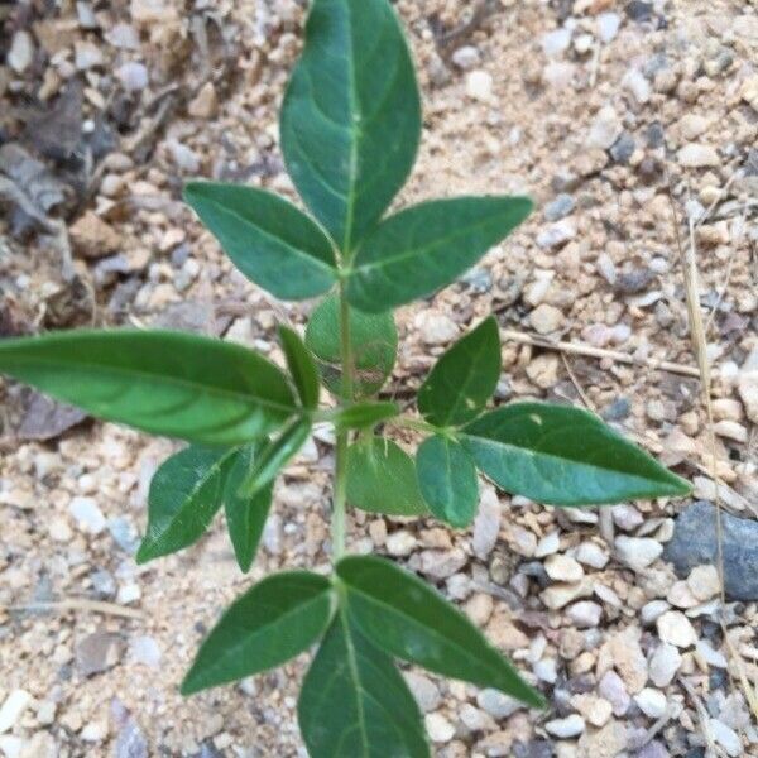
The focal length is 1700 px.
Figure out the length of the green leaflet located at 564,456. Roughly is fine. Answer in a sentence.
=> My estimate is 4 centimetres.
i wonder if the green leaflet located at 564,456 is wider than 2.8 centimetres
Answer yes or no.
=> No.
